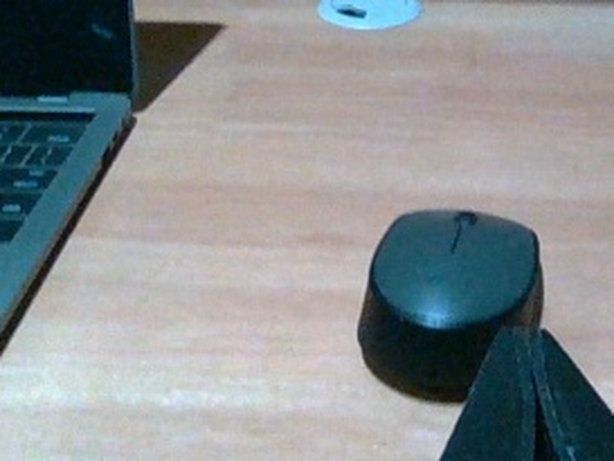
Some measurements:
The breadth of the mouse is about 5.8 cm.
